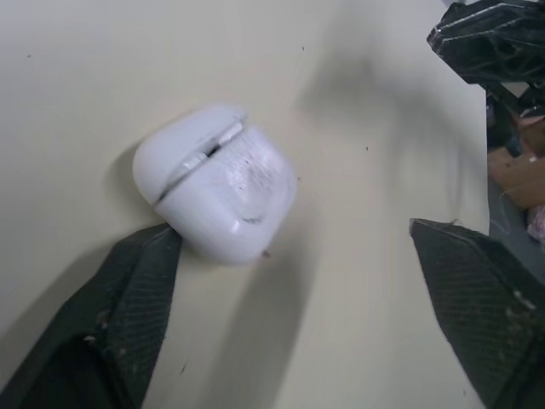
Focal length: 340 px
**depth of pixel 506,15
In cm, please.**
12.1

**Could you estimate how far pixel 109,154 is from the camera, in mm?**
93

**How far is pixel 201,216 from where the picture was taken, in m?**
0.082

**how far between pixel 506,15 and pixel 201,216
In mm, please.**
131

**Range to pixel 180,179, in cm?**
8.3

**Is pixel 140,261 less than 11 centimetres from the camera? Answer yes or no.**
yes

